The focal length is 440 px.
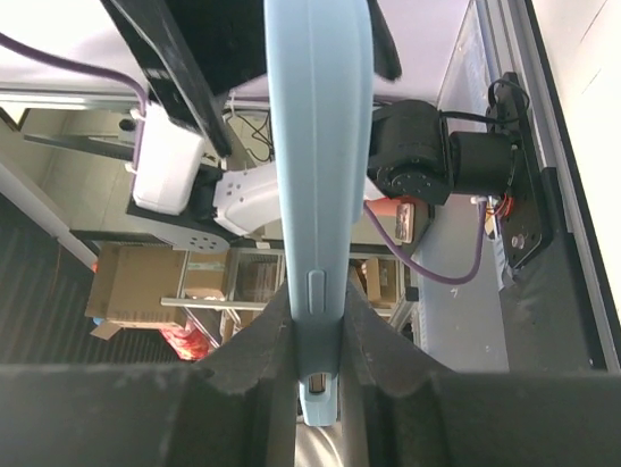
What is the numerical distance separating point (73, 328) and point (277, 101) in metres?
3.90

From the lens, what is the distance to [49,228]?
321.7cm

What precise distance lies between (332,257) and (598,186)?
29.2 cm

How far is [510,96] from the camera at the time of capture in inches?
17.01

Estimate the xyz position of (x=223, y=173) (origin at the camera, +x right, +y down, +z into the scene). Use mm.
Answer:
(-98, -68, 493)

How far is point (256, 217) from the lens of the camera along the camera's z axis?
47.7cm

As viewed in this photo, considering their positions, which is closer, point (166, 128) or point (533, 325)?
point (166, 128)

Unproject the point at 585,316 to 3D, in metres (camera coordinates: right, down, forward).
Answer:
(0.200, 0.060, 0.312)

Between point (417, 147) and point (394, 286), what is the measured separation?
2669 millimetres

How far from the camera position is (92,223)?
10.792 ft

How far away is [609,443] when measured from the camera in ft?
0.10

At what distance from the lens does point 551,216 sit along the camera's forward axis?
0.36 m

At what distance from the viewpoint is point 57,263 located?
331.8cm

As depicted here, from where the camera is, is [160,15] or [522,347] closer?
[160,15]

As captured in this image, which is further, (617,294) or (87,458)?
(617,294)

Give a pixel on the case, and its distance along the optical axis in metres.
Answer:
(311, 125), 0.070 metres

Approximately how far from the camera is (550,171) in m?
0.37

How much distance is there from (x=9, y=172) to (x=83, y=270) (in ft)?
3.67
